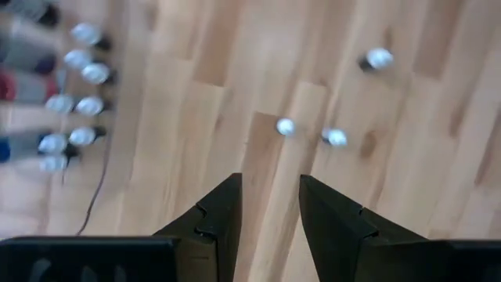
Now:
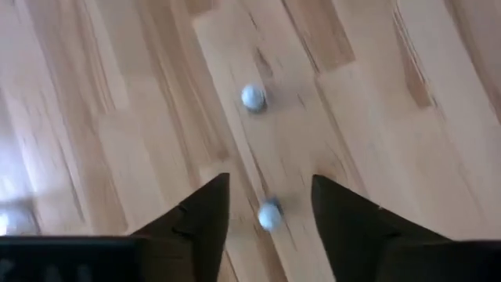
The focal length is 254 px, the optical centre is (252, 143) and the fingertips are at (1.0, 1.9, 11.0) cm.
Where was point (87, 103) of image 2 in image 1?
out of view
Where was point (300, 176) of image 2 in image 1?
[360, 127]
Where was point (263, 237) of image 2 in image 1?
[311, 144]
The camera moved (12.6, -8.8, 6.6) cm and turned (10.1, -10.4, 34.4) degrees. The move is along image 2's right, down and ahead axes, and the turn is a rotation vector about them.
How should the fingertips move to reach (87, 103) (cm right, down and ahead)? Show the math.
Same point in image 1: out of view, so can't triangulate
Depth by eye: about 26.3 cm
Right of the camera: about -17.3 cm
Down from the camera: about -4.1 cm
From the fingertips = (right, down, depth) - fingertips = (-17.3, -4.1, 26.3) - (1.0, 1.9, 11.0) = (-18.3, -6.0, 15.3) cm
Is that point where the fingertips would close? no
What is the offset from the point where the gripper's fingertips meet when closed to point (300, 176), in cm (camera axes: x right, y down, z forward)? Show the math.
Same point in image 1: (360, 127)
Lens distortion: small
With the camera's turn undone = (360, 127) rotated by (-10.1, 10.4, -34.4) degrees = (396, 93)
Parallax in x = 396 - 300 = 96 px
Pixels from centre = 396 - 252 = 144 px
Depth = (focal length * move right - pixels from centre * move ahead) / parallax = (254 * 12.6 - 144 * 6.6) / 96 = (3200.4 - 950.4) / 96 = 2250 / 96 = 23.4 cm
Right of the camera = (x - centre x) * depth / focal length = (300 - 252) * 23.4 / 254 = 4.4 cm
Down from the camera = (y - centre y) * depth / focal length = (176 - 143) * 23.4 / 254 = 3.0 cm
From the fingertips = (right, down, depth) - fingertips = (4.4, 3.0, 23.4) - (1.0, 1.9, 11.0) = (3.4, 1.1, 12.4) cm
Is that point where the fingertips would close? no
